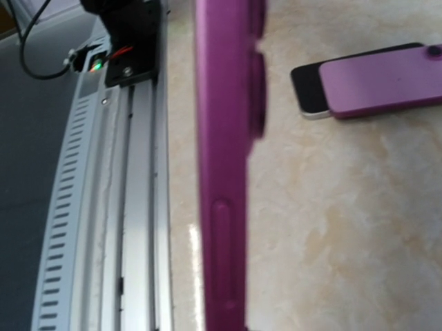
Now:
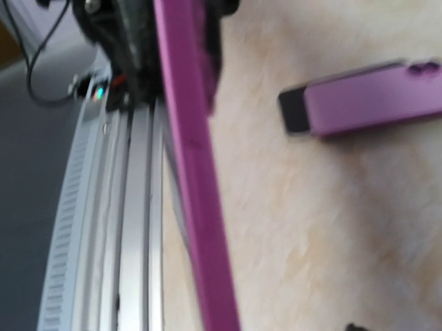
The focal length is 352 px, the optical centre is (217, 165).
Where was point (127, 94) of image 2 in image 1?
[128, 68]
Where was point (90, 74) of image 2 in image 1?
[86, 48]
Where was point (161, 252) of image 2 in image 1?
[168, 232]
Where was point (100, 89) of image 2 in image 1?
[98, 63]
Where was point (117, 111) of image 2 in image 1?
[117, 86]
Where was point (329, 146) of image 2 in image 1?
[346, 126]
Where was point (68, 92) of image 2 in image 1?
[63, 66]
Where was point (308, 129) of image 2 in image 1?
[325, 107]
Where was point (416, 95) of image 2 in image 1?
[436, 77]
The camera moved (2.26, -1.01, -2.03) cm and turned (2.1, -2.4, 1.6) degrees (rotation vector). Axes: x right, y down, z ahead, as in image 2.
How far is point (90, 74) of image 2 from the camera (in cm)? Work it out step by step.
Same point in image 1: (86, 48)
Lens distortion: too large to triangulate
Estimated depth ~ 54.2 cm
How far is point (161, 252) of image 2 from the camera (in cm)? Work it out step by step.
Same point in image 1: (168, 232)
Lens distortion: small
Corrected for the turn = (168, 232) rotated by (-2.1, 2.4, -1.6) degrees = (185, 246)
Parallax in x = 185 - 161 = 24 px
Pixels from centre = 185 - 217 = -32 px
Depth = (focal length * move right - pixels from centre * move ahead) / parallax = (352 * 2.26 - (-32) * (-2.03)) / 24 = (795.52 - 64.96) / 24 = 730.56 / 24 = 30.4 cm
